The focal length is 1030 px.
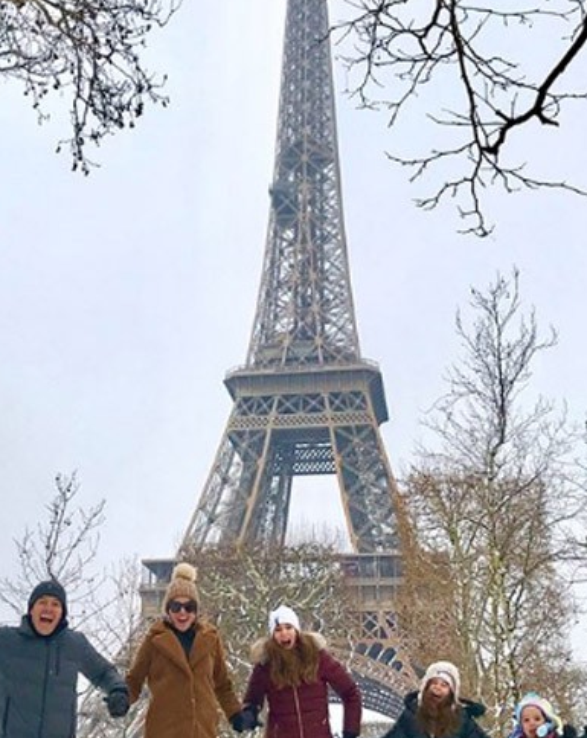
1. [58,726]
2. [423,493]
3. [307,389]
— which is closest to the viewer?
[58,726]

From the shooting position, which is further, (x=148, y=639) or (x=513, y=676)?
(x=513, y=676)

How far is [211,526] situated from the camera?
128ft

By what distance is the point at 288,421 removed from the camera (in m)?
42.6

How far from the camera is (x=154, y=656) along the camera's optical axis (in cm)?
450

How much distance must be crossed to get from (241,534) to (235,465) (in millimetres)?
4160

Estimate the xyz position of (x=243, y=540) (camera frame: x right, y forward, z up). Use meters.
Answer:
(-1.68, 34.06, -5.73)

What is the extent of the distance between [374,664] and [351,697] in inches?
1055

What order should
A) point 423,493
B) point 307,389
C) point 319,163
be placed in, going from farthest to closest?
point 319,163
point 307,389
point 423,493

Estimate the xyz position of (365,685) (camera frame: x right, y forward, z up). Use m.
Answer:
(2.39, 33.84, -10.52)

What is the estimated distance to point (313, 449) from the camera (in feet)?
146

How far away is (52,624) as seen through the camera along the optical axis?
14.2 ft

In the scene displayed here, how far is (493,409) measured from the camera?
13.7m

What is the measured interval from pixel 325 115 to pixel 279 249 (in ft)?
29.5

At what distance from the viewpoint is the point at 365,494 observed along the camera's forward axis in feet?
132

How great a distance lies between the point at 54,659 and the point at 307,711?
3.79ft

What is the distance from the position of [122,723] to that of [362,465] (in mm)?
20121

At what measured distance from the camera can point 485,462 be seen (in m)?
13.3

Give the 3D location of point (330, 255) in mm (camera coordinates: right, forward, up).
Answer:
(1825, 51937, 5683)

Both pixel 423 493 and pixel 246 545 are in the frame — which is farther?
pixel 246 545

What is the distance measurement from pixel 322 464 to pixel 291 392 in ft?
11.7

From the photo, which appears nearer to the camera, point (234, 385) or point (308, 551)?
point (308, 551)

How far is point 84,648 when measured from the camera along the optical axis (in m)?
4.36
